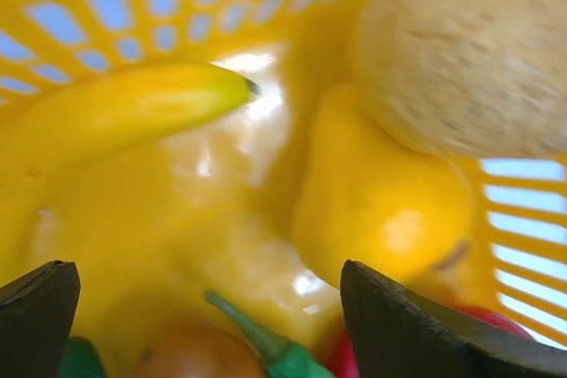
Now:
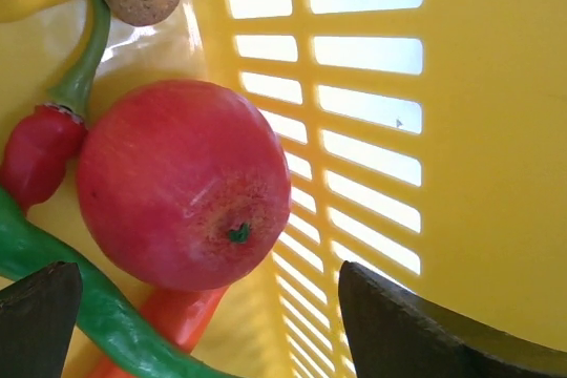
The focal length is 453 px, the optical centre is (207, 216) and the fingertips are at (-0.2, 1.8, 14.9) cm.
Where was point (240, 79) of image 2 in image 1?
[498, 297]
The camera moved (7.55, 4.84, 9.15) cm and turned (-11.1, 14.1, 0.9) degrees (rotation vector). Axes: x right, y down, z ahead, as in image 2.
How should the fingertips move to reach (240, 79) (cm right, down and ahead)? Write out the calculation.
Same point in image 1: (498, 297)
Lens distortion: small
Corrected for the turn = (498, 297) rotated by (11.1, -14.1, -0.9) degrees = (357, 201)
Shift in y = 201 - 79 = 122 px
Pixels from centre = 201 - 216 = -15 px
Depth = (focal length * move down - pixels from centre * move ahead) / shift = (453 * 4.84 - (-15) * 9.15) / 122 = (2192.52 - (-137.25)) / 122 = 2329.77 / 122 = 19.1 cm
Right of the camera = (x - centre x) * depth / focal length = (240 - 207) * 19.1 / 453 = 1.4 cm
Down from the camera = (y - centre y) * depth / focal length = (79 - 216) * 19.1 / 453 = -5.8 cm
Offset = (right, down, depth) - fingertips = (1.4, -5.8, 19.1) - (-0.2, 1.8, 14.9) = (1.6, -7.6, 4.2) cm
Is that point where the fingertips would close? no
